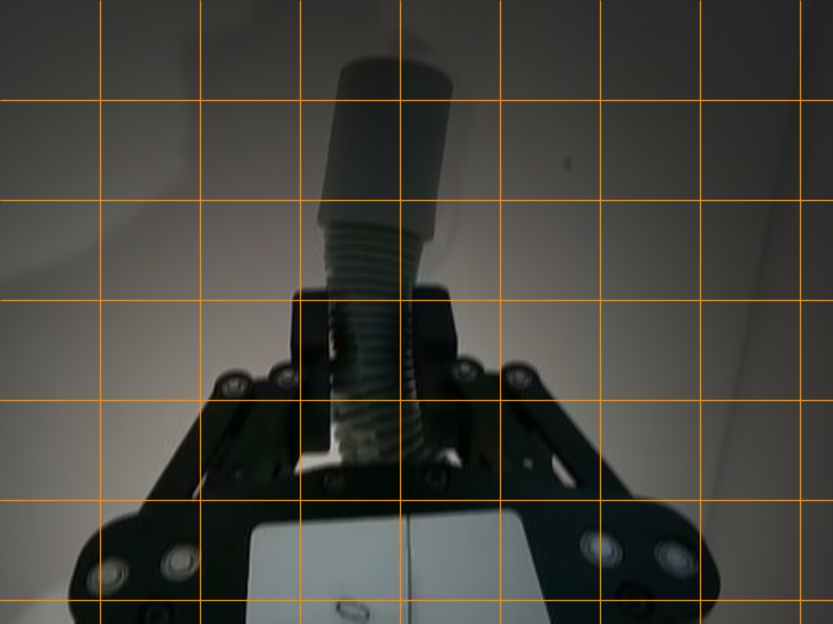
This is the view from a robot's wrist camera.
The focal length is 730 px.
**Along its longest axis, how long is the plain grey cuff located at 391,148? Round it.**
roughly 4 cm

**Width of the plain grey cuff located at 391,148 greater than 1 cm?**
yes

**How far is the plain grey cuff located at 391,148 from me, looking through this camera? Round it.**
roughly 17 cm

